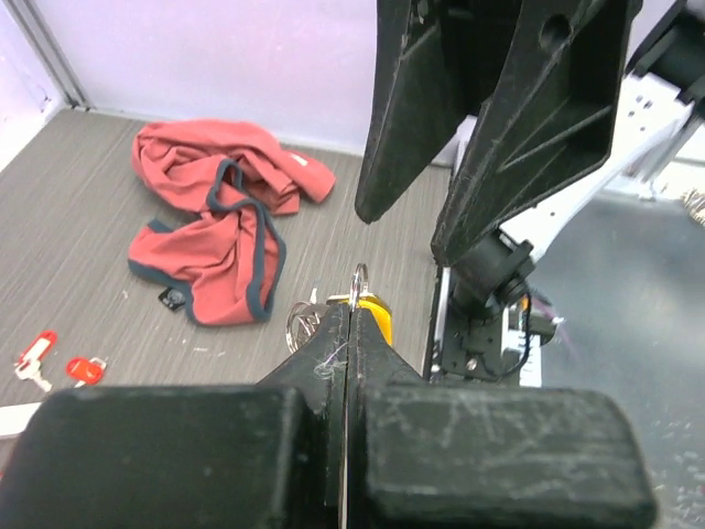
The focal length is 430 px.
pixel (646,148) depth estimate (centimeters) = 39.7
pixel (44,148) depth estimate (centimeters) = 71.3
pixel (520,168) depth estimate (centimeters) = 15.6
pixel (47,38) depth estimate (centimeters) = 71.8
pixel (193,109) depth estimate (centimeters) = 78.4
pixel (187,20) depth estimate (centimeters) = 64.7
